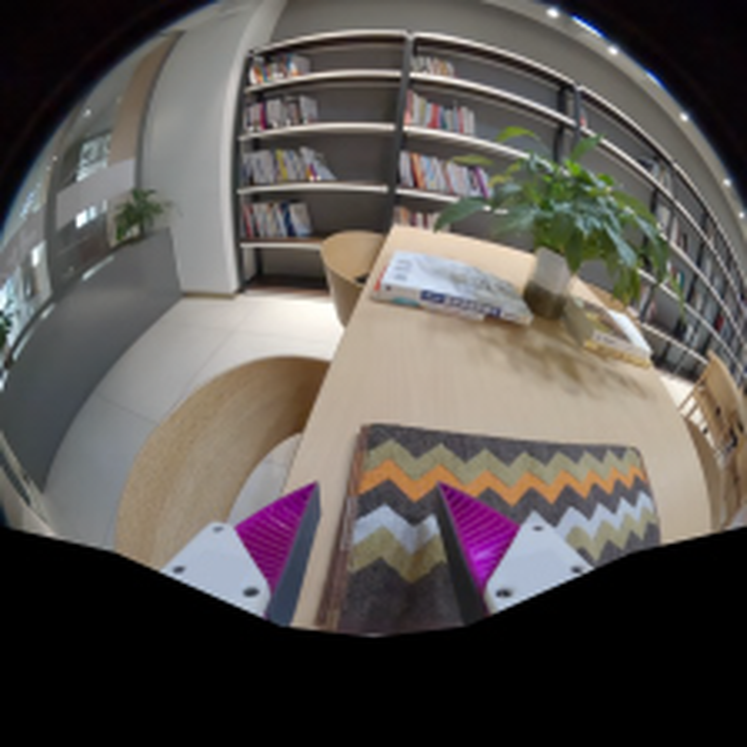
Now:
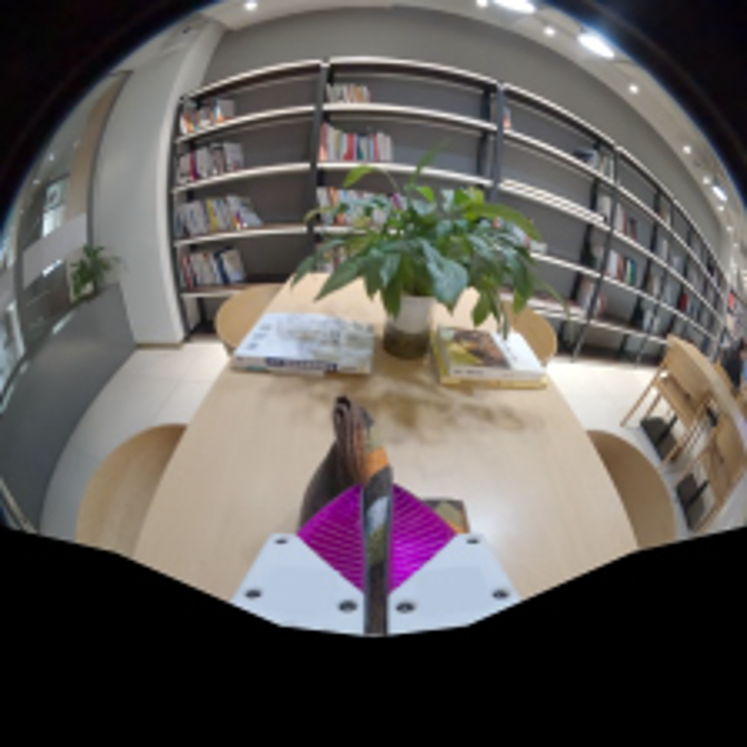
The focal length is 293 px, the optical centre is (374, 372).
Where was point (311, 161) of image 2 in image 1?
[397, 124]
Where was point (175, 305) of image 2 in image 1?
[232, 253]
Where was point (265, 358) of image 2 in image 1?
[421, 290]
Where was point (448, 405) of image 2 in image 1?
[595, 366]
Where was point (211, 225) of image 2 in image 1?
[281, 175]
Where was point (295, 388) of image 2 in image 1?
[458, 328]
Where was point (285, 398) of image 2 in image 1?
[452, 336]
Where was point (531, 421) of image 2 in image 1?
[649, 393]
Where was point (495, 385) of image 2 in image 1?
[619, 356]
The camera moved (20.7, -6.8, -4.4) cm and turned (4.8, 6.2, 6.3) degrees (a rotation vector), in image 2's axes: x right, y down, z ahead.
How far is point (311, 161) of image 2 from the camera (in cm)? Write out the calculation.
Match in image 1: (397, 124)
Lens distortion: too large to triangulate
Depth: about 129.4 cm
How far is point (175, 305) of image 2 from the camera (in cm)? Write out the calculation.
Match in image 1: (232, 253)
Lens distortion: too large to triangulate
Depth: about 176.3 cm
